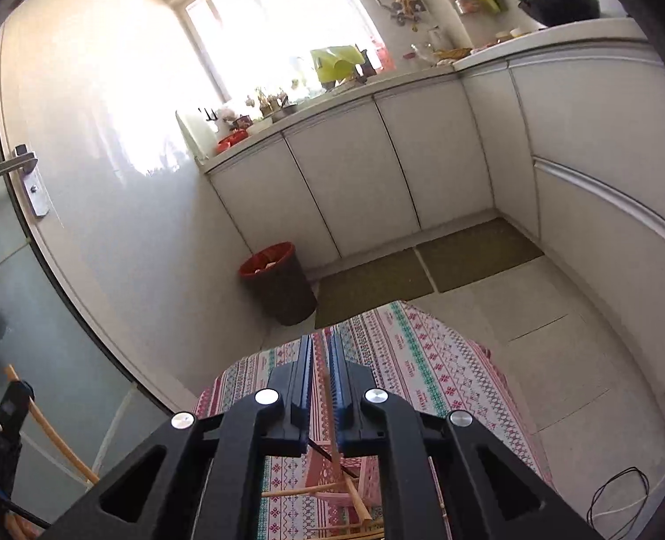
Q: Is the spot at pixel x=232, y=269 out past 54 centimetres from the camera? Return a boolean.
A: true
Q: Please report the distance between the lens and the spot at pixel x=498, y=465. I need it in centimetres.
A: 4.4
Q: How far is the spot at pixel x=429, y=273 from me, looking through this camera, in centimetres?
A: 108.6
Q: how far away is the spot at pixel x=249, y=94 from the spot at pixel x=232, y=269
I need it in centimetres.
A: 116.7
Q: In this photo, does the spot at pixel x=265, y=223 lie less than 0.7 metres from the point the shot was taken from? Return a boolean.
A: false
